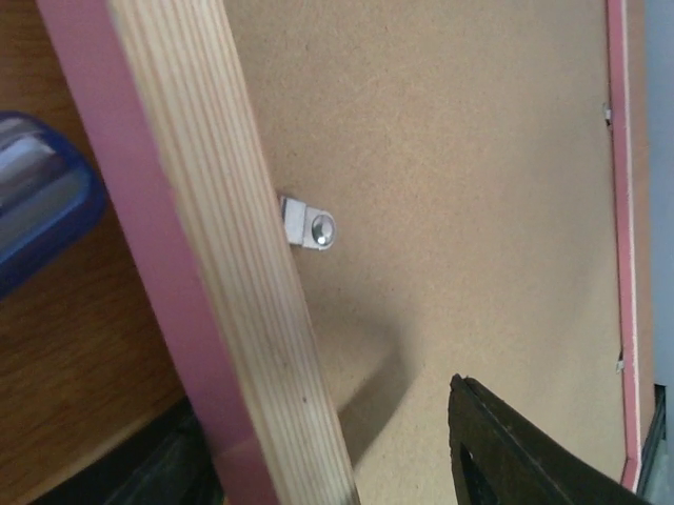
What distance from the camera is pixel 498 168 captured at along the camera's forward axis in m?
0.173

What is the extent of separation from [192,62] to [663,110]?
536 mm

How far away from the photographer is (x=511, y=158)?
0.596 ft

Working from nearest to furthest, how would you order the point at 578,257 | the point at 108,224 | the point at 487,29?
the point at 108,224, the point at 487,29, the point at 578,257

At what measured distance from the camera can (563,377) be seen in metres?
0.235

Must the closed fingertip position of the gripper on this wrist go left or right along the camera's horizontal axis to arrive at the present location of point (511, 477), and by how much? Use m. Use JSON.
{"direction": "right", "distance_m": 0.026}

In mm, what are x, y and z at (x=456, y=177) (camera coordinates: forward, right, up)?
(150, 45, 28)

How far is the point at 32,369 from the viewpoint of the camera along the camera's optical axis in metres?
0.071

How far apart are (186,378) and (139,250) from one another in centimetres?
2.3

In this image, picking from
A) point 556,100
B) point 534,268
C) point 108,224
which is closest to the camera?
point 108,224

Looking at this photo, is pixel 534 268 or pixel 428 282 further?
pixel 534 268

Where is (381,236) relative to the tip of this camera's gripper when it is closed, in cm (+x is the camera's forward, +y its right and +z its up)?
(2.7, 1.3, 4.0)

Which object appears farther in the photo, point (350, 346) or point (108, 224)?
point (350, 346)

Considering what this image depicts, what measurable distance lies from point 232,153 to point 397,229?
0.072 metres

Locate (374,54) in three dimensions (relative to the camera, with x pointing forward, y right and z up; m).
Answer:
(0.117, 0.012, 0.057)

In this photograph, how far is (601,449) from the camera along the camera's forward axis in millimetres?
304

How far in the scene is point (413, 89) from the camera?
131 mm

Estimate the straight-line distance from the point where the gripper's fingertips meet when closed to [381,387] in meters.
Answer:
0.031

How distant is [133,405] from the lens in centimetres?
8.3

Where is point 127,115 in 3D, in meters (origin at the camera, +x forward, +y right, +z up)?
(0.057, -0.029, 0.019)

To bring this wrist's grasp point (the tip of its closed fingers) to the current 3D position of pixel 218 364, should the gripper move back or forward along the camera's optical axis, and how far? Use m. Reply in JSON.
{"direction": "back", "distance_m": 0.030}

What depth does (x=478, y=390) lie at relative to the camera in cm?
8.2

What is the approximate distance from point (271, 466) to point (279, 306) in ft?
0.089

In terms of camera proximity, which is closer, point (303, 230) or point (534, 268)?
point (303, 230)

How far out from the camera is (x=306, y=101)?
99 mm
